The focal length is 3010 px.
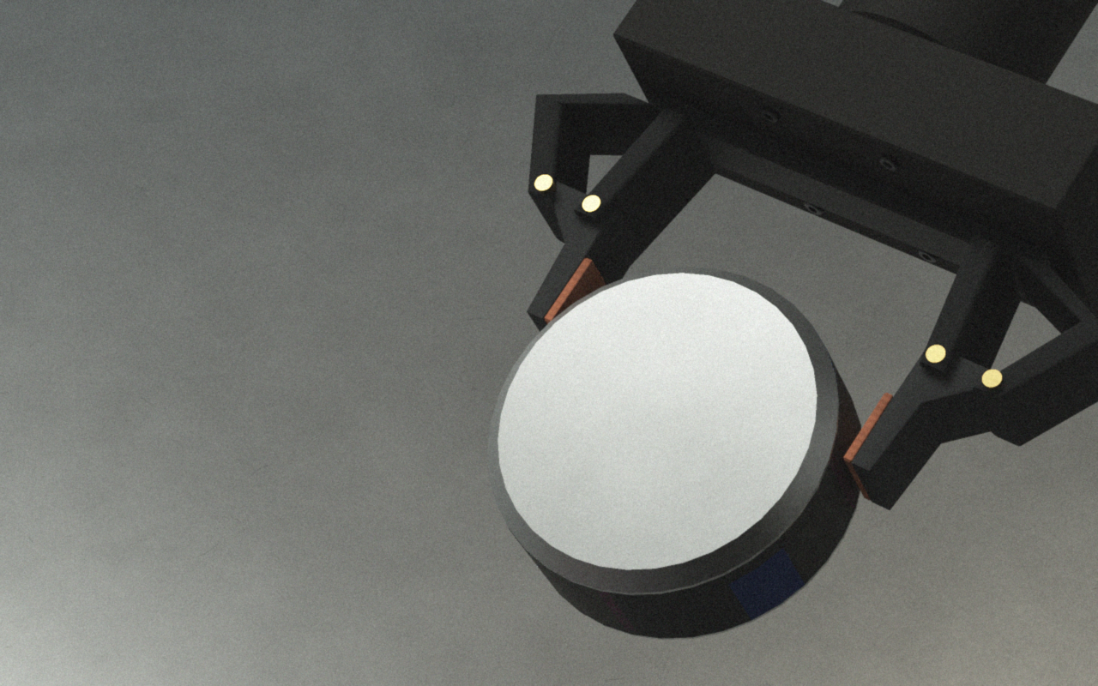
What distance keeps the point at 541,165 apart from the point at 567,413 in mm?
75

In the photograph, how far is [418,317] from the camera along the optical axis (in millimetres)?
1172

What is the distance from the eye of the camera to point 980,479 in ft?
3.70

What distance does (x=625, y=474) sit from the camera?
0.69 meters

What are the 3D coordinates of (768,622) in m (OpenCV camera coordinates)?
(0.078, 0.099, 1.071)

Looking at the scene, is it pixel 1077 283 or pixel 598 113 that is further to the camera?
pixel 598 113

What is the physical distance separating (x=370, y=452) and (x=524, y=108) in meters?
0.21

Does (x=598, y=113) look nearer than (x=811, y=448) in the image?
No

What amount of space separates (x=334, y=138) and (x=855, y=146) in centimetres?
55.9

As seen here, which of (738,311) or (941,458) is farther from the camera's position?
(941,458)

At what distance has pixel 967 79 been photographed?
70.1cm

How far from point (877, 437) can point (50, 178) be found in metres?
0.61

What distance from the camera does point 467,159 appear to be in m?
1.24

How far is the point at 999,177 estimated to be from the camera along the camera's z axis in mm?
685

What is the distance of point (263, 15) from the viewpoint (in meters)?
1.30

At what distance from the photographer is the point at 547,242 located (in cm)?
120.8

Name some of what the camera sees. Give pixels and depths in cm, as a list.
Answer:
- can (676,453): 69.1 cm

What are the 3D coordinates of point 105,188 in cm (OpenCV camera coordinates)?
(-17.9, -6.2, 121.5)
